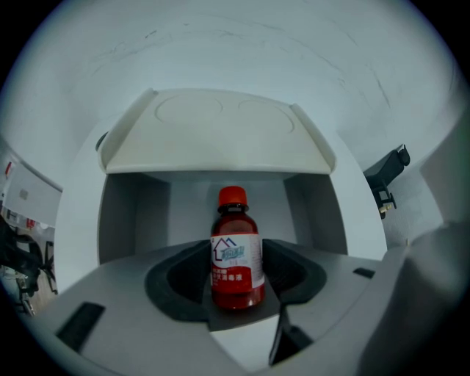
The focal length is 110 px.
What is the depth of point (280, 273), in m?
0.06
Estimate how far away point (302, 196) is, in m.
0.17
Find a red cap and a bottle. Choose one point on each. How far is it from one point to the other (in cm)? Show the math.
Red cap: pixel (229, 194), depth: about 9.6 cm
Bottle: pixel (237, 277), depth: about 6.8 cm
Offset across the image: about 6.0 cm
Depth offset = 9.6 - 6.8 = 2.8 cm
Distance = sqrt(offset across the image^2 + depth offset^2) = sqrt(6.0^2 + 2.8^2) = 6.6 cm
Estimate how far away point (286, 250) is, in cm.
6.3
